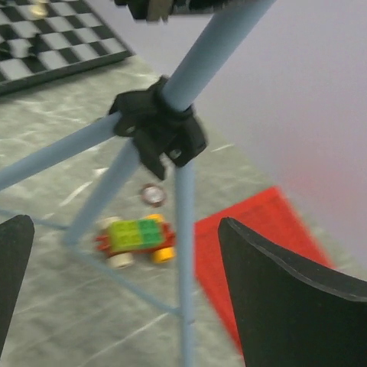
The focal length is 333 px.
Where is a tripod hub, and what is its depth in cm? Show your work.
Position in the image: (160, 128)
Edge pixels: (129, 91), (187, 162)
Size in the image = sqrt((187 - 129)**2 + (162 - 91)**2) = 92 px
Actual size ~ 5.6 cm
Depth = focal length * actual size / size in the image = 333 * 5.6 / 92 = 20.3 cm
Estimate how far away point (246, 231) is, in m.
0.118
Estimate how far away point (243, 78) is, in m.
0.584
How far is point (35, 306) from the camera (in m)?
0.350
